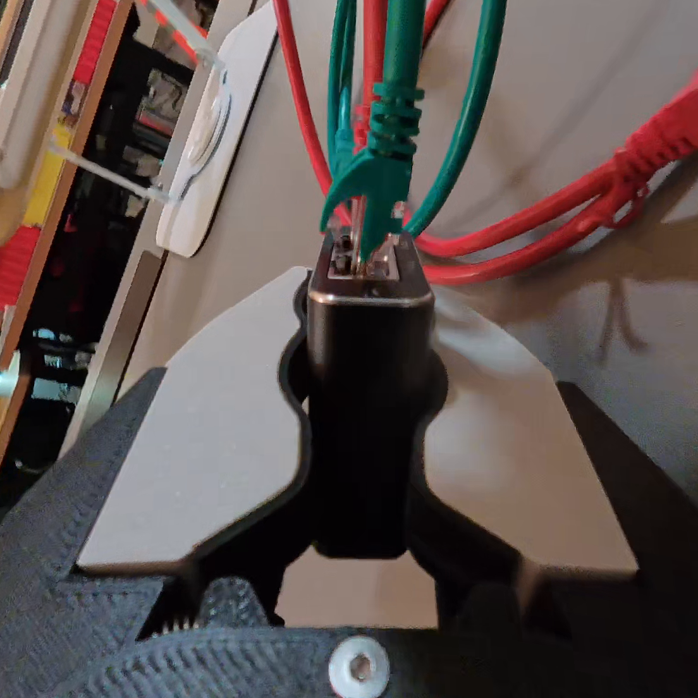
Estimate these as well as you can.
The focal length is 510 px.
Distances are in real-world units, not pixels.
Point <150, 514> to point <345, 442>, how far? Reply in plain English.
~3.4 centimetres
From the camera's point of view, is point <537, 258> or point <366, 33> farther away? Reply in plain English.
It would be point <537, 258>.
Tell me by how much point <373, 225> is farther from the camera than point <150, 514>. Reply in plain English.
Something like 2.4 centimetres.
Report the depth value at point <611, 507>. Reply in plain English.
Looks like 7.0 centimetres.
